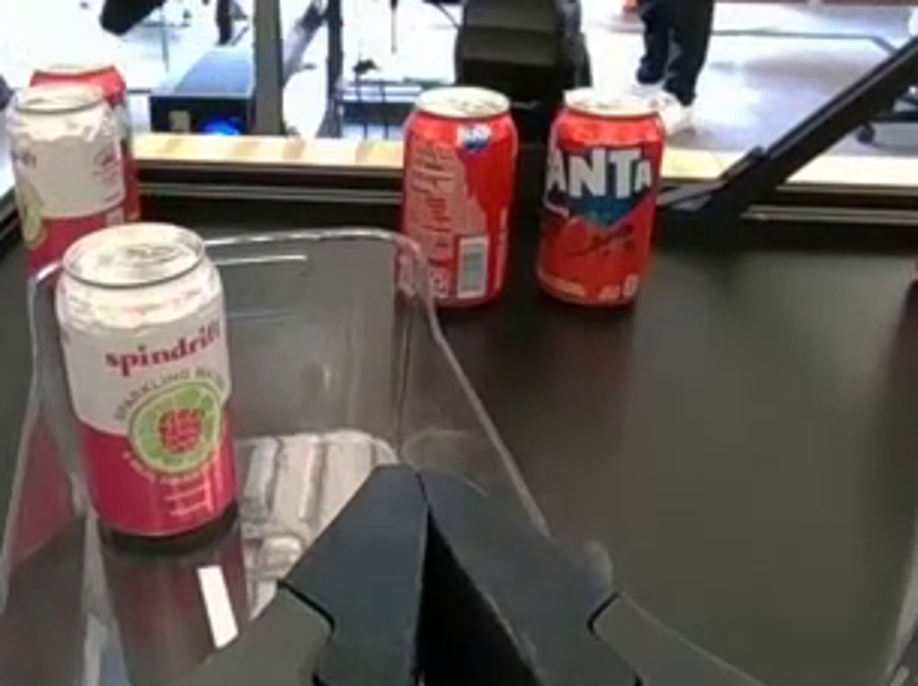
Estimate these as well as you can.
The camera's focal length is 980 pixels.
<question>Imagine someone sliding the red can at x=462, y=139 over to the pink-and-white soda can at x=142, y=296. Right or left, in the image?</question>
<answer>left</answer>
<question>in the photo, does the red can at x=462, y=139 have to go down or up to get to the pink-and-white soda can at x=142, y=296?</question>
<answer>down</answer>
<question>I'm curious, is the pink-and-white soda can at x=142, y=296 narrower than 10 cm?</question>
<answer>Yes</answer>
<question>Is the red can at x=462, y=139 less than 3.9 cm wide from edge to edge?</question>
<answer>No</answer>
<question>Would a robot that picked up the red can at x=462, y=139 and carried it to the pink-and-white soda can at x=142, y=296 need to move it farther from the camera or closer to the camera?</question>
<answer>closer</answer>
